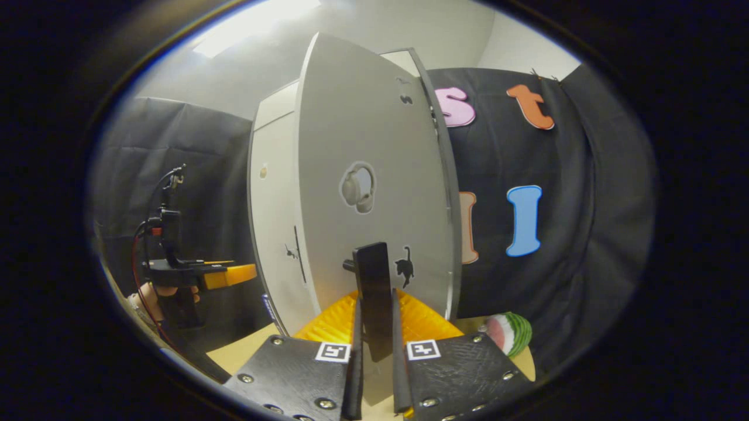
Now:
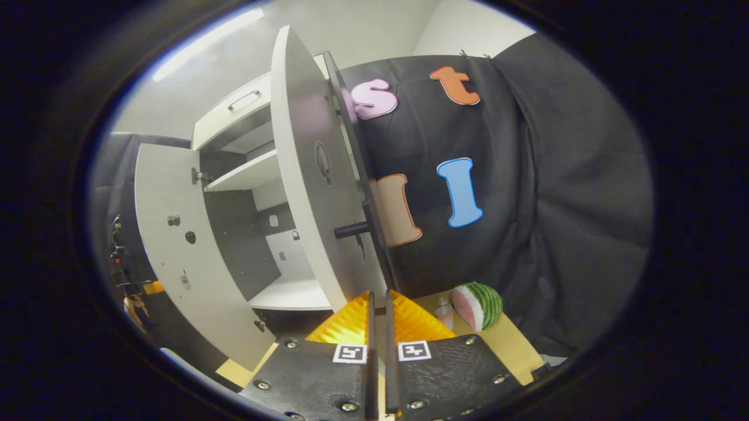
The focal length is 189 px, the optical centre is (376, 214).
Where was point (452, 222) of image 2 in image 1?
[509, 250]
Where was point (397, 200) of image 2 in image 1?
[464, 219]
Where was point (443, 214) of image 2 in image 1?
[503, 241]
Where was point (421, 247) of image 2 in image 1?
[477, 270]
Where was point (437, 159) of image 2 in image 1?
[509, 183]
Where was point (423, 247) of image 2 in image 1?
[478, 271]
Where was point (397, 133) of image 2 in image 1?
[472, 148]
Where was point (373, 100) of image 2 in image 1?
[450, 109]
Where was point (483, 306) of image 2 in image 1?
[515, 337]
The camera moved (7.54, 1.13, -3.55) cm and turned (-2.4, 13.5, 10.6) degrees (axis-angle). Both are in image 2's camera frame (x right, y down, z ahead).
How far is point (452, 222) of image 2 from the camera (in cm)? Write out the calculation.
Match in image 1: (509, 250)
Lens distortion: too large to triangulate
Depth by eye ~ 75.3 cm
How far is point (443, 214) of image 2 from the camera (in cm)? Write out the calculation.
Match in image 1: (503, 241)
Lens distortion: too large to triangulate
Depth by eye ~ 74.9 cm
